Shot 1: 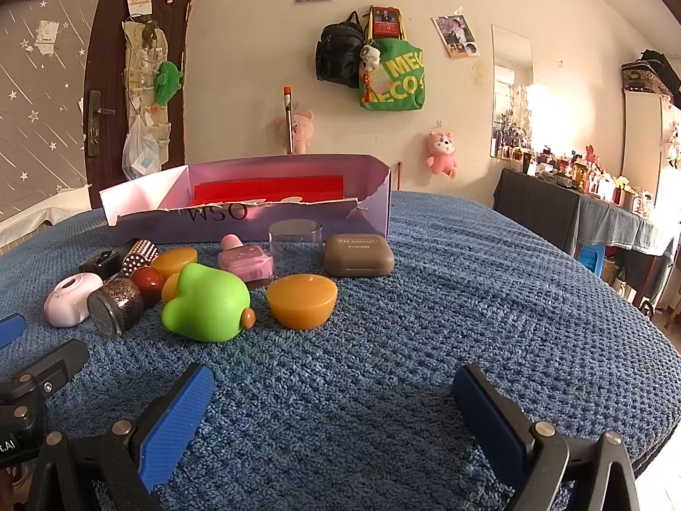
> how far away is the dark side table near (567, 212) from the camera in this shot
87.0 cm
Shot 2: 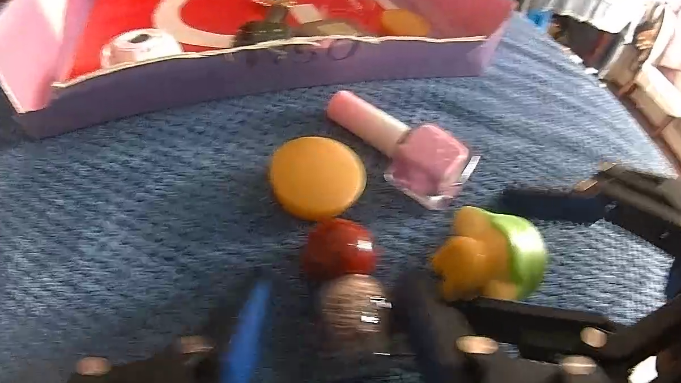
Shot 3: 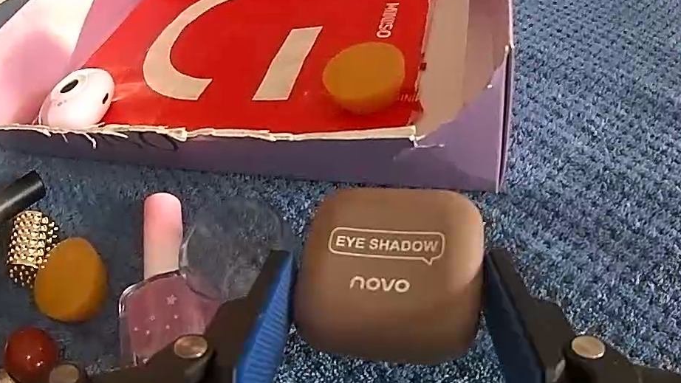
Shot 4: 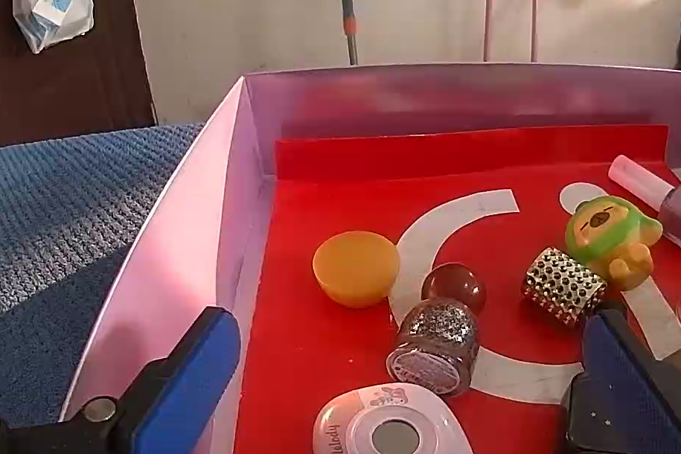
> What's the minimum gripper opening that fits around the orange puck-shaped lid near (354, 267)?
3.7 cm
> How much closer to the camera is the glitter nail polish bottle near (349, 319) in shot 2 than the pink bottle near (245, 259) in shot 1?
8.2 cm
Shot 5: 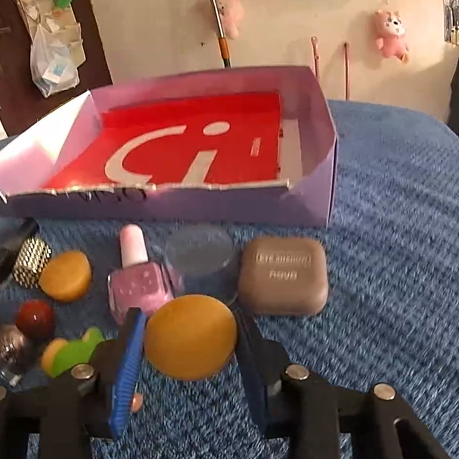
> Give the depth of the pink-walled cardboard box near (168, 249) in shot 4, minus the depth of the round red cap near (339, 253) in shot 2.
3.1 cm
